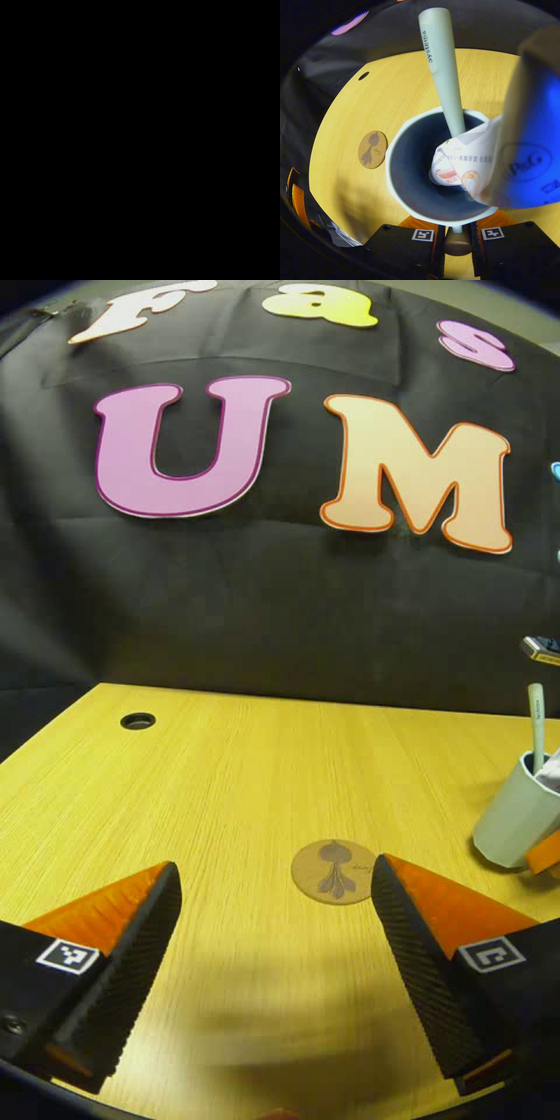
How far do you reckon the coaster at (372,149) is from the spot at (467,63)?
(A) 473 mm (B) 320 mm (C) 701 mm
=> B
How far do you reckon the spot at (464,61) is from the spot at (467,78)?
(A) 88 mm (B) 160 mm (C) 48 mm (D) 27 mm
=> A
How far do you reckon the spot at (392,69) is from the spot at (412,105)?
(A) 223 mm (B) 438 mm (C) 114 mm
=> A
